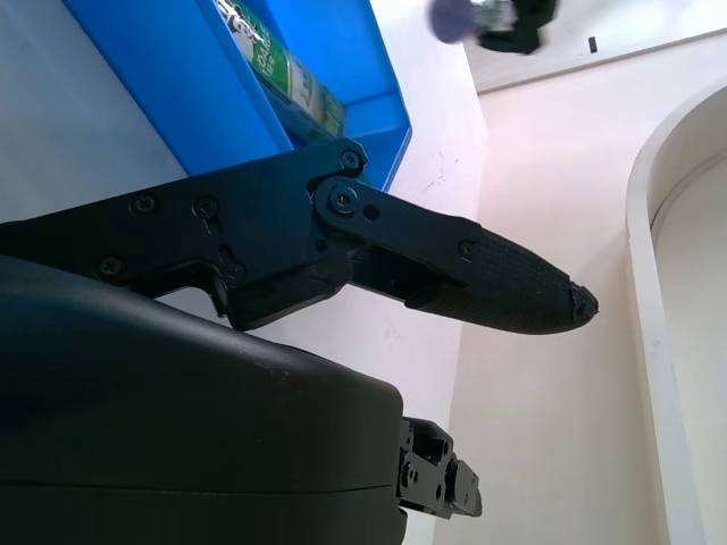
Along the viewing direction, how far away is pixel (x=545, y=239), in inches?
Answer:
27.6 in.
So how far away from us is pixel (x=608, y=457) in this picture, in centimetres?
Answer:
52.8 cm.
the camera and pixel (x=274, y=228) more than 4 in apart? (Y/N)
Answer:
N.
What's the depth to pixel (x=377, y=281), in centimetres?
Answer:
9.7 cm.
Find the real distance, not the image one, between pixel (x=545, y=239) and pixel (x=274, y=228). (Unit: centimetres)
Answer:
68.7 cm.
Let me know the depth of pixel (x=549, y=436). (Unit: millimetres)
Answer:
566 mm.
